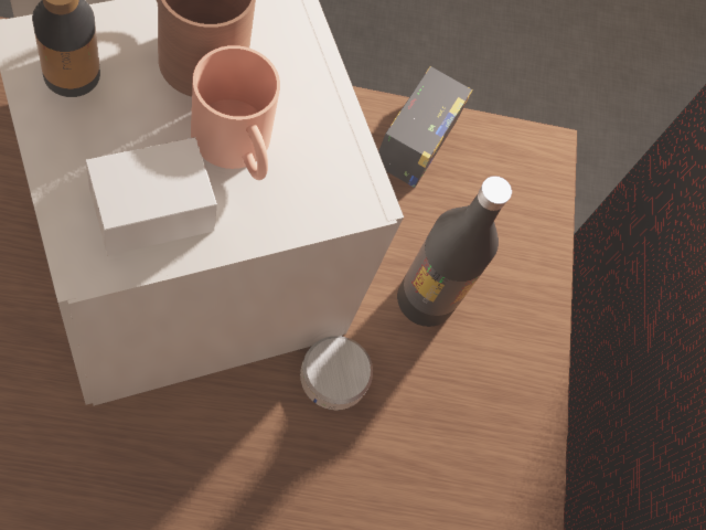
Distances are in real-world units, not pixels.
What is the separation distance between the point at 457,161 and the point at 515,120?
4.54 inches

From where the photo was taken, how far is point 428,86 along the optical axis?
1.32 metres

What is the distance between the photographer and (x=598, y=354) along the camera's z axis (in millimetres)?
1519

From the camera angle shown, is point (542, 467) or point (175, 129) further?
point (542, 467)

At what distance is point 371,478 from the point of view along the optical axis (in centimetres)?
117.9

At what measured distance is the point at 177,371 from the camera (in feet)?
3.75

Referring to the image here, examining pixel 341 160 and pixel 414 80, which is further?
pixel 414 80

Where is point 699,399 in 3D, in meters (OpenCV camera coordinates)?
(0.404, 0.156, 1.176)

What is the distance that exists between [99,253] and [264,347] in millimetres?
331

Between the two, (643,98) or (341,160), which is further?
(643,98)

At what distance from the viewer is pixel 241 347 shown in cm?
113.9

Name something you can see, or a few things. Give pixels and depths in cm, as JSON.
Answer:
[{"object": "mug", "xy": [236, 94], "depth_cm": 95.5}, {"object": "box", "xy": [423, 126], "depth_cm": 129.2}, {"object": "bottle", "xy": [453, 256], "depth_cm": 109.3}]

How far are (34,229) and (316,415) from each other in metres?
0.42

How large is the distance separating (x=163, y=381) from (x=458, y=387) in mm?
362

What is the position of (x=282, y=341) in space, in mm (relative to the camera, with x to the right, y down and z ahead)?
(-83, 91, 1175)

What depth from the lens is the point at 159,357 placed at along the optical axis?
107.4 centimetres

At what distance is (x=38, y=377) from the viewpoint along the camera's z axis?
1158mm

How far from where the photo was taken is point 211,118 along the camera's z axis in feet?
2.85
